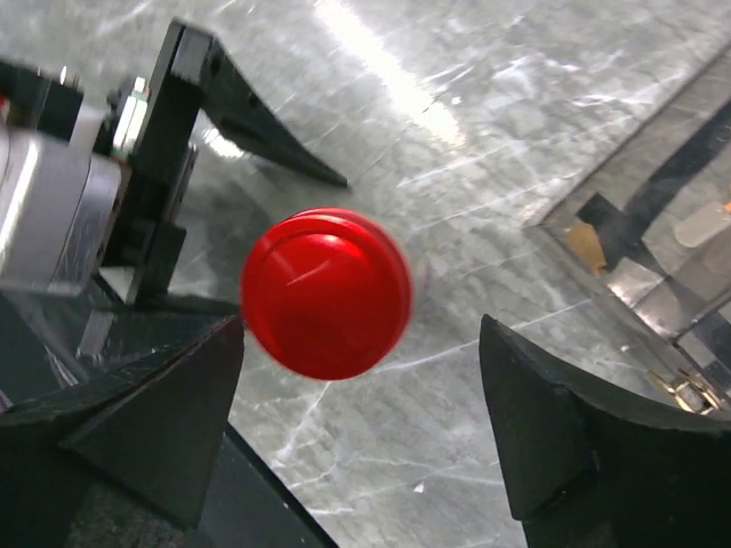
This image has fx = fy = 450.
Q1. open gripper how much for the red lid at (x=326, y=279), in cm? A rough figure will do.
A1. 6 centimetres

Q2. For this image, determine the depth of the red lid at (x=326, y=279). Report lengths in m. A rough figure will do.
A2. 0.16 metres

